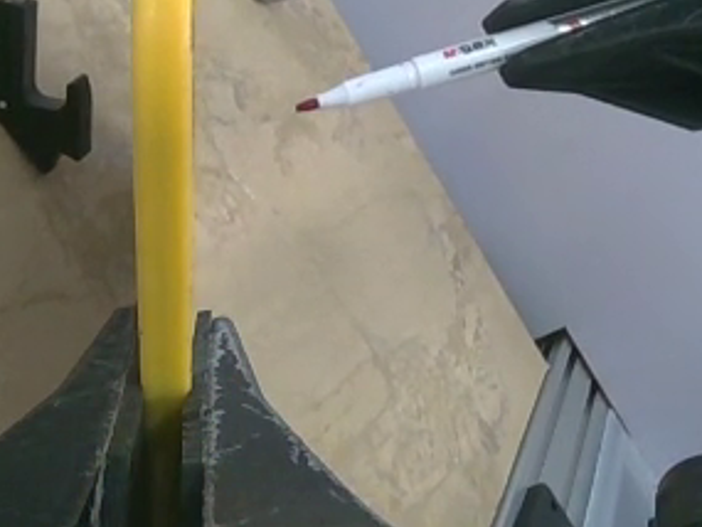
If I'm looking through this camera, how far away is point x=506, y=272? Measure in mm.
768 millimeters

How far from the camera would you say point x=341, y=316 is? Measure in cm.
51.0 centimeters

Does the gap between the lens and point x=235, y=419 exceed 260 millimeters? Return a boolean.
false

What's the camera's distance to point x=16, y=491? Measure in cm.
8.3 centimeters

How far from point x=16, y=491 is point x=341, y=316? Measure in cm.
42.8 centimeters

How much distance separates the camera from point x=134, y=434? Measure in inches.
4.1 inches

